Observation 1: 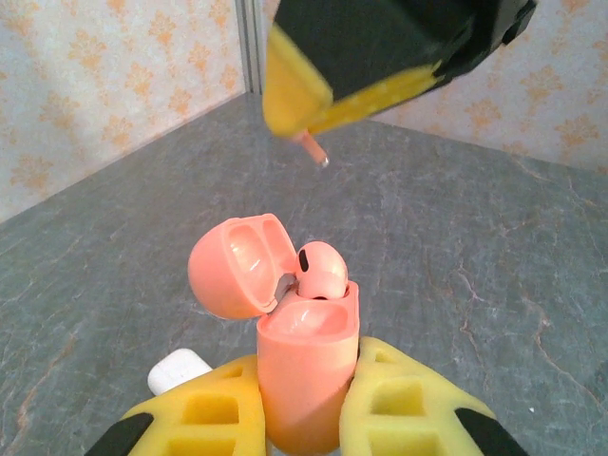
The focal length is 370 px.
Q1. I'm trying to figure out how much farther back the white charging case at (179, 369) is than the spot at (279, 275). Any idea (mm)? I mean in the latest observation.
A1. Roughly 209 mm

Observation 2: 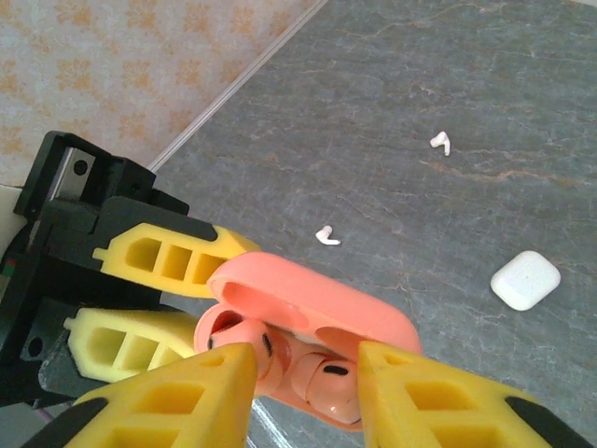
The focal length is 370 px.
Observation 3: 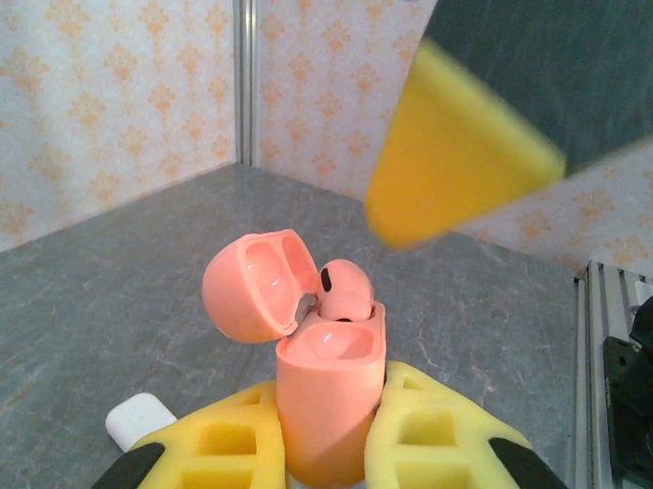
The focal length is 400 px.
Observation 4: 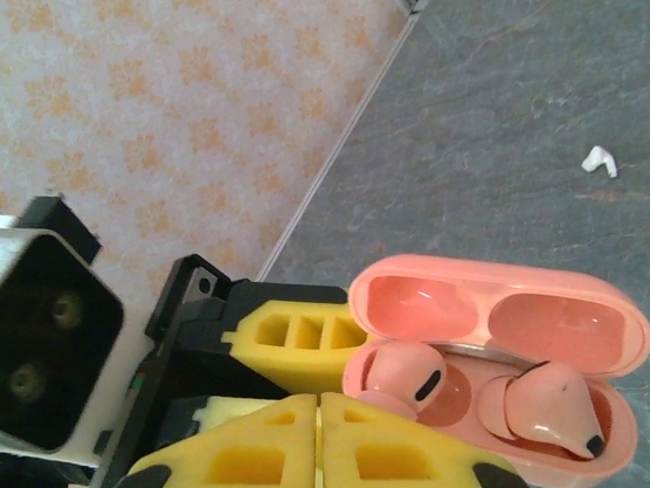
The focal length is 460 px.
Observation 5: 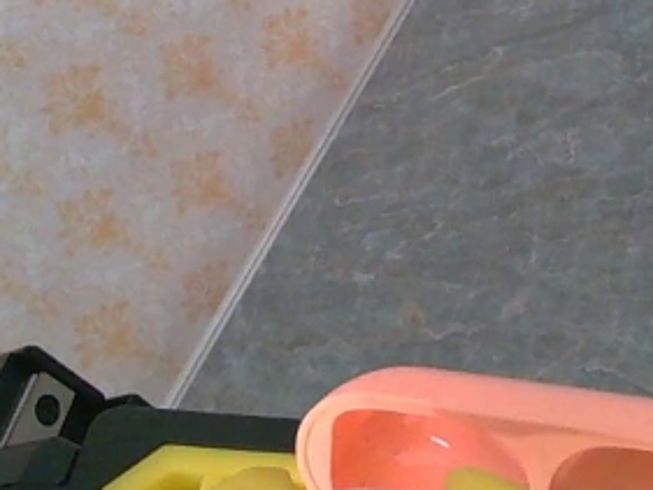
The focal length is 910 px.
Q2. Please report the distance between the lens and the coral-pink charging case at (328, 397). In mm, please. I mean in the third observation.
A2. Roughly 69 mm

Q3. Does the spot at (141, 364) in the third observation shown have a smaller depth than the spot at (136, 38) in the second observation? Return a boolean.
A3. True

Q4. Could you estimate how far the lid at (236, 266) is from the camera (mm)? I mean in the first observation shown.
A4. Roughly 71 mm

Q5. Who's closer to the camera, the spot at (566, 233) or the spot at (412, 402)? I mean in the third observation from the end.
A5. The spot at (412, 402)

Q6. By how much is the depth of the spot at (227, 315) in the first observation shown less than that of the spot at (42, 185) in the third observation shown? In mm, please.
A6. 503 mm

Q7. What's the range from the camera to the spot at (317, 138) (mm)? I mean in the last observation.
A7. Roughly 803 mm

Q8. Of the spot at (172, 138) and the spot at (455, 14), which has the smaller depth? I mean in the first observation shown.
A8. The spot at (455, 14)

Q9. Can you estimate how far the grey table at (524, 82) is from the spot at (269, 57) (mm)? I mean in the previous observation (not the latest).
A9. Roughly 367 mm

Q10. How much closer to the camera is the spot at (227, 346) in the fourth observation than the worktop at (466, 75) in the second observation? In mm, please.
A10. 371 mm

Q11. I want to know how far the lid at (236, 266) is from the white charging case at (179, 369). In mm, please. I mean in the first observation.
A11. Roughly 275 mm

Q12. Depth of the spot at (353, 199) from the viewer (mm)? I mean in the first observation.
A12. Roughly 513 mm

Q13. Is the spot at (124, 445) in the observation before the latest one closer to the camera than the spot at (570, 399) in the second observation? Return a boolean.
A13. True

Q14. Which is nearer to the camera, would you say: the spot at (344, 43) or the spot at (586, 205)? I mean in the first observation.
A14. The spot at (344, 43)

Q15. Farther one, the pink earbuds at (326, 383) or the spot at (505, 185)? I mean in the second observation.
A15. The spot at (505, 185)

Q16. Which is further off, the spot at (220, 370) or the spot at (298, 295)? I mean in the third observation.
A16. The spot at (220, 370)

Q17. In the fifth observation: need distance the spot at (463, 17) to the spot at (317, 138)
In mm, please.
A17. Roughly 193 mm

